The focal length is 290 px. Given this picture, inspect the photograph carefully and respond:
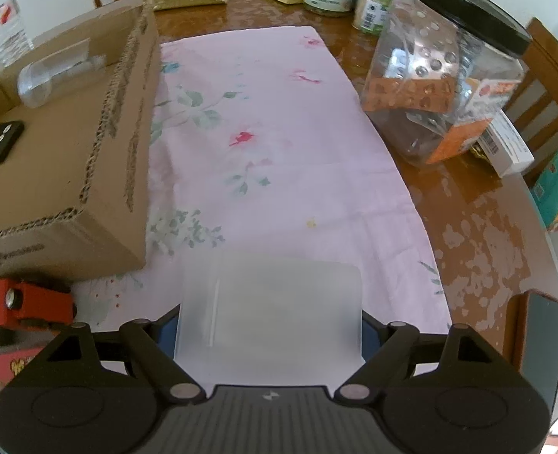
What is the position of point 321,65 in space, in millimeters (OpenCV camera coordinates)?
(44, -167, 261)

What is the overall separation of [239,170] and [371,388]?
16.9 cm

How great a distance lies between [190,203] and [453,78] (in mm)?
203

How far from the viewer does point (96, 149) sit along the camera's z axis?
0.11 meters

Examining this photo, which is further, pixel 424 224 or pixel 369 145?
pixel 369 145

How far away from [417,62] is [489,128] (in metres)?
0.09

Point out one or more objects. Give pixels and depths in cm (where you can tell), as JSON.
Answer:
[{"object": "frosted white plastic box", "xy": [270, 312]}, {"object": "cardboard box", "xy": [68, 192], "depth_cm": 16.7}, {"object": "wooden table", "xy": [473, 223], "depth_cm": 19.7}]

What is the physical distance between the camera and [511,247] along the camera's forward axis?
0.19m

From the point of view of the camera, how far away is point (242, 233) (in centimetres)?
17.8

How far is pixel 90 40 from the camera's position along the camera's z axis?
0.663 ft

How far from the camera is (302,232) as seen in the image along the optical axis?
181mm

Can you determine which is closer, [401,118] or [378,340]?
[378,340]

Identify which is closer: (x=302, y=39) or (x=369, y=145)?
(x=369, y=145)

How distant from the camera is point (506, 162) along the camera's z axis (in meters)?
0.19

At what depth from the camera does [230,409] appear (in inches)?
1.91

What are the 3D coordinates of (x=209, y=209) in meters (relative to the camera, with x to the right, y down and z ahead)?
(-0.045, -0.012, 0.184)

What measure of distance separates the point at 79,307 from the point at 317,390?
16.8cm

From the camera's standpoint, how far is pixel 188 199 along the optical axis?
0.610 feet
